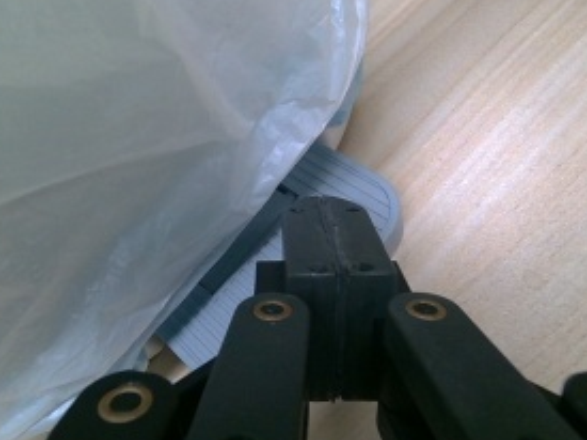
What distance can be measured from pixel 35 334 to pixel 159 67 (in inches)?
2.24

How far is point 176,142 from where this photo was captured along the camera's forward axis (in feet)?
0.263

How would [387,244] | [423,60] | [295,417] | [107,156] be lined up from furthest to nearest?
[423,60]
[387,244]
[107,156]
[295,417]

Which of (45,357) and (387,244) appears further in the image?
(387,244)

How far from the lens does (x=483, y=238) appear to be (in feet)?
0.376

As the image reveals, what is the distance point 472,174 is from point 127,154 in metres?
0.091

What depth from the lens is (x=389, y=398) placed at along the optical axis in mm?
69

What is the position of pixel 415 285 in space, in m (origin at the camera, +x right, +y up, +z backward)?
(0.030, -0.016, -0.116)

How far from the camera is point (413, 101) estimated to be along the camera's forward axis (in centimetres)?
14.8

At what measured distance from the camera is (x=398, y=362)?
0.197 feet

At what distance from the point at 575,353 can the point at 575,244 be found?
2.5 centimetres

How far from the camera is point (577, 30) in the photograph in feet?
0.449

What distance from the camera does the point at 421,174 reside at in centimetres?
13.2

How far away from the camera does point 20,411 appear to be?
0.098m

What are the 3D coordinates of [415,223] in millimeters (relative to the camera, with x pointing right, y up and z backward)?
(32, -1, -124)

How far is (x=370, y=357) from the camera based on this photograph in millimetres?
73

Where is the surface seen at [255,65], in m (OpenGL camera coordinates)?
(-0.008, 0.031, -0.093)

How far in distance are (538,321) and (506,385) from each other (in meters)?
0.059

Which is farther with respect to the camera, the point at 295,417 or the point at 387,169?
the point at 387,169

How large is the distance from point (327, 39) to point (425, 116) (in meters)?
0.052

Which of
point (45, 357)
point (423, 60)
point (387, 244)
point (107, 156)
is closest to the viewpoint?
point (107, 156)

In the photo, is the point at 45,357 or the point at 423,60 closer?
the point at 45,357
